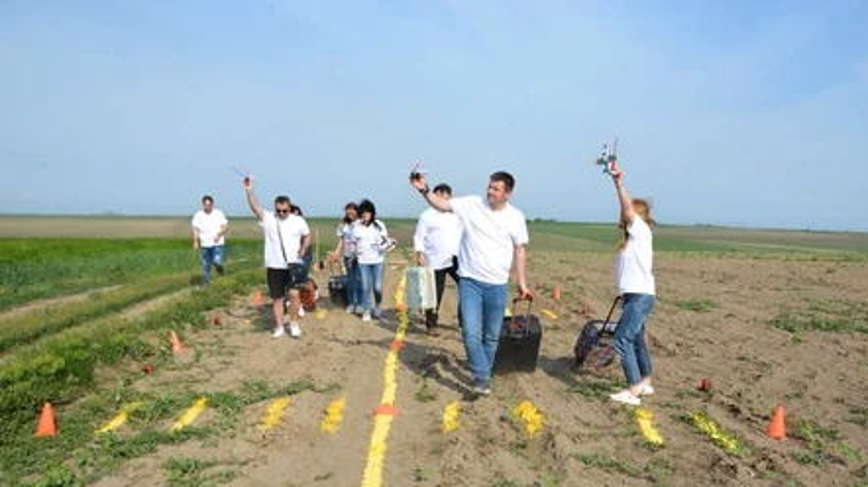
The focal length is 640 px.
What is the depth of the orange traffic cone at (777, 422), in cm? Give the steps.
Opposite edges: (777, 406), (777, 439)
Physical span ≈ 29.6 cm
Span in the image = 439 - 406 = 33 px
Depth = focal length · physical span / span in the image = 640 · 29.6 / 33 = 574.1 cm
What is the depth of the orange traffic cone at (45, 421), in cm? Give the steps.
Opposite edges: (49, 402), (40, 437)
Physical span ≈ 30.5 cm
Span in the image = √((49 - 40)² + (437 - 402)²) = 36 px
Depth = focal length · physical span / span in the image = 640 · 30.5 / 36 = 542.2 cm
